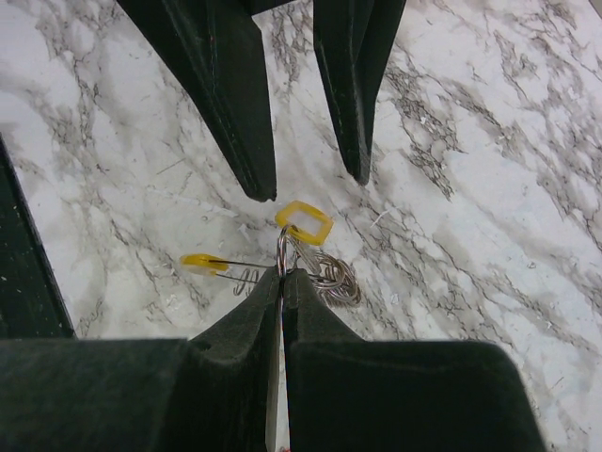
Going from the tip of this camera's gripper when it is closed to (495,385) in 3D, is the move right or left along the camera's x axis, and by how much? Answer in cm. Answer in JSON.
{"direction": "right", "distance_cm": 2.3}

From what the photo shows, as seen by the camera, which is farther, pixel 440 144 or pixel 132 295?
pixel 440 144

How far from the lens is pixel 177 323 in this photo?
0.336 metres

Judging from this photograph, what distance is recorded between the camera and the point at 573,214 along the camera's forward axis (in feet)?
1.247

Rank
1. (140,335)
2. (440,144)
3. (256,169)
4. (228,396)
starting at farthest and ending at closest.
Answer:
(440,144) → (140,335) → (256,169) → (228,396)

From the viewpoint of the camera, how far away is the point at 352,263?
1.169 feet

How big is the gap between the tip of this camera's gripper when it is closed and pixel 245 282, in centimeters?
20.6

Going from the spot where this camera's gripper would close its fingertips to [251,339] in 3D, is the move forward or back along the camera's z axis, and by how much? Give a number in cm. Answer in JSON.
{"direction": "back", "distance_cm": 7.3}

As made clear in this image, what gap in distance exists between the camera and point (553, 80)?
0.416m

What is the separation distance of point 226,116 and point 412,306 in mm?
289

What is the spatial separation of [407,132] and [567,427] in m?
0.316

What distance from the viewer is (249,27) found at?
139 mm

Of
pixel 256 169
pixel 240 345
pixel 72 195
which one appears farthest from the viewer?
pixel 72 195

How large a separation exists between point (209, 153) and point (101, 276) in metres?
0.155

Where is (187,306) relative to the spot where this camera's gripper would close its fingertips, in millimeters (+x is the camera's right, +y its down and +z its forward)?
(-99, 54, 190)

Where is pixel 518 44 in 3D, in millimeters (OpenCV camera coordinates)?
(251, -212, 425)

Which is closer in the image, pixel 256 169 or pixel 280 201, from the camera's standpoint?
pixel 256 169

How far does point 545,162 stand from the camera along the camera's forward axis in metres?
0.392

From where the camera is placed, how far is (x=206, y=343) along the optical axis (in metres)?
0.075

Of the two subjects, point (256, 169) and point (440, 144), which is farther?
point (440, 144)

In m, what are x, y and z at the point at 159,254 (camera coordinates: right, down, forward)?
(-0.135, 0.025, 0.349)

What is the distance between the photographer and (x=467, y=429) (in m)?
0.030

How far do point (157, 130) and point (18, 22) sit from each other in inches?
7.96

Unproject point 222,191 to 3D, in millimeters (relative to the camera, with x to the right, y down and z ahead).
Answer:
(-79, -36, 365)

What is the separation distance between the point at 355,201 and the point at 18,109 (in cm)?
35.6

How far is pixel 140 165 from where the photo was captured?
36.8cm

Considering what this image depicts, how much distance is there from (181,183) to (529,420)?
0.368 m
